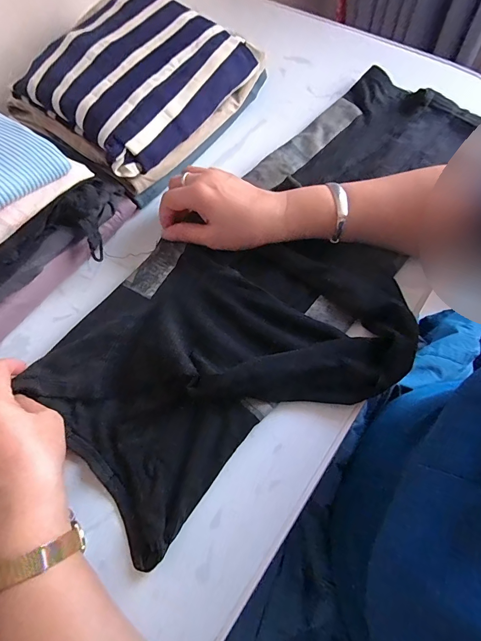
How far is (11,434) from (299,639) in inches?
15.46

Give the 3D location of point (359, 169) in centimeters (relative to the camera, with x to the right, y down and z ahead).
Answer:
(14.4, -18.4, 43.4)

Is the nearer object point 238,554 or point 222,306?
point 238,554

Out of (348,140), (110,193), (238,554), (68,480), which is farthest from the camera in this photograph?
(348,140)

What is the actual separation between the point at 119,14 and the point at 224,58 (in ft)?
0.48

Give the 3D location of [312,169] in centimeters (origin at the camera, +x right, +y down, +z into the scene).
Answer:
(8.7, -18.3, 43.3)

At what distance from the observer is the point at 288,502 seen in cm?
29.7

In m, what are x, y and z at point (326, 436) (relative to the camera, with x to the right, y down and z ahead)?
(0.075, 0.102, 0.314)

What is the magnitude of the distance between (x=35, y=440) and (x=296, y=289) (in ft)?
0.84

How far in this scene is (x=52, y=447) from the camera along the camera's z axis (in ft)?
0.89

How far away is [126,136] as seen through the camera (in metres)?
0.36

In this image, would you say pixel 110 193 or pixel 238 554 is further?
pixel 110 193

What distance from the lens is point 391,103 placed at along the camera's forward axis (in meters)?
0.46

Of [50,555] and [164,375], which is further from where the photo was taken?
[164,375]

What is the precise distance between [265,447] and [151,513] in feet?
0.35

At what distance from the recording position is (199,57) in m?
0.41

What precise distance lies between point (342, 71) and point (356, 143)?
0.16 meters

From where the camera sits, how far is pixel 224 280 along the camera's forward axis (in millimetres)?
358

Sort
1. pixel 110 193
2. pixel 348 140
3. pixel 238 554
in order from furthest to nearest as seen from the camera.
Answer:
pixel 348 140
pixel 110 193
pixel 238 554

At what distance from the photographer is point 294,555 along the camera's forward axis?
0.41 meters

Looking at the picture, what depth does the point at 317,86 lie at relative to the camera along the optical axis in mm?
502

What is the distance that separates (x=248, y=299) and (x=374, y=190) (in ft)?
0.51

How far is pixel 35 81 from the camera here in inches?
15.37
